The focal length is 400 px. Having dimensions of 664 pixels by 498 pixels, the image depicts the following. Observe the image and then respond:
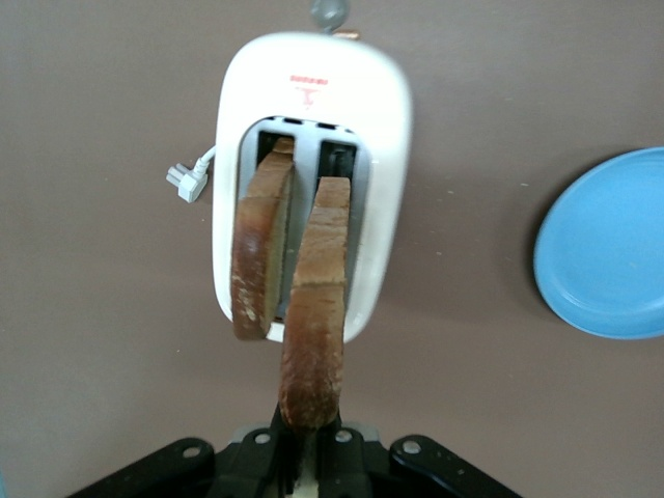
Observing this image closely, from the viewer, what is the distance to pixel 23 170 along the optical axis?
475 mm

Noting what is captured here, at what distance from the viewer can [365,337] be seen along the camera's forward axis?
494mm

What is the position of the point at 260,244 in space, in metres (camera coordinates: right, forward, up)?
(-0.039, 0.213, 0.005)

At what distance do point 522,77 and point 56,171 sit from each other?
517mm

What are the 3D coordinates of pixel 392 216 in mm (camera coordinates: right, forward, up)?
(39, 277, 26)

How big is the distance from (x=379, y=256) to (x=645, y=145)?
0.30 meters

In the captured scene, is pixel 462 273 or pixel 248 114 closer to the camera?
pixel 248 114

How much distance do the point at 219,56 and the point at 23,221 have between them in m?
0.33

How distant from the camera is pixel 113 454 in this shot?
0.63 m

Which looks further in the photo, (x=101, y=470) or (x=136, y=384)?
(x=101, y=470)

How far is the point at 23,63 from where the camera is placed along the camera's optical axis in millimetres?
429

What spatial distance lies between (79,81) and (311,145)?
328 mm

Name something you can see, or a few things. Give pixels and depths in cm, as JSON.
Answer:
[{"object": "bread slice", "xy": [314, 312], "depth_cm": 13.0}]

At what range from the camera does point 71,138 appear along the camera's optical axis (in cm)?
45.2

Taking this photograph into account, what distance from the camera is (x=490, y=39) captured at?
36.4 centimetres

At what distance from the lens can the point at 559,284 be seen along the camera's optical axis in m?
0.43

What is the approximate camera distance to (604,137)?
379 millimetres

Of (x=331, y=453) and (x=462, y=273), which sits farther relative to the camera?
(x=462, y=273)
